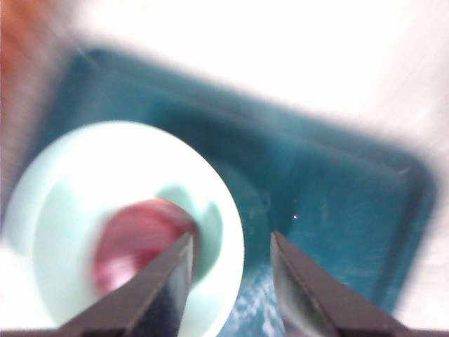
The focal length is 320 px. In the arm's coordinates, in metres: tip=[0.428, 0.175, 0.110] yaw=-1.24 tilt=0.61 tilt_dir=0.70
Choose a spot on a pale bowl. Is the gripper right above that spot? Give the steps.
Pale bowl: at (63, 210)
Spot straight below the gripper: (245, 241)
Gap right in the picture ≈ -0.109 m
Gap up in the picture ≈ 0.016 m
Picture right, in the arm's axes = (cos(yaw), sin(yaw)) = (cos(-1.24), sin(-1.24)) = (0.325, -0.946)
Picture up, in the arm's axes = (-sin(yaw), cos(yaw)) = (0.946, 0.325)
Move = gap right × picture right + gap up × picture up = -0.109 × (0.325, -0.946) + 0.016 × (0.946, 0.325) = (-0.020, 0.108) m
New position = tip + move = (0.428, 0.175) + (-0.020, 0.108) = (0.408, 0.283) m
Length of the move = √((-0.020)² + 0.108²) = 0.110 m
Lined up (within 0.02 m)? 0.110 ≥ 0.02, so no
